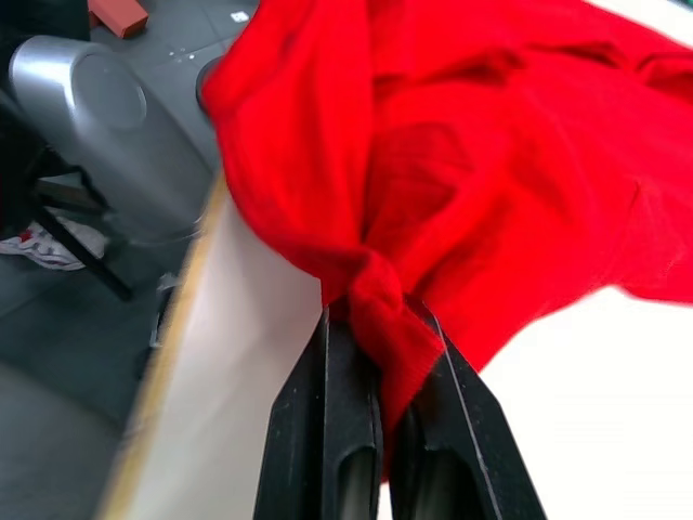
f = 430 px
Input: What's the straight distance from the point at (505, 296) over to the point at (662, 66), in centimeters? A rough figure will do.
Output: 21 centimeters
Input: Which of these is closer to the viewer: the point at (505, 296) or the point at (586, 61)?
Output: the point at (505, 296)
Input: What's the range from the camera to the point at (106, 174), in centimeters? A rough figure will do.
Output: 35 centimeters
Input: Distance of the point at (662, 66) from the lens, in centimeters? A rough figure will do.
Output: 23 centimeters
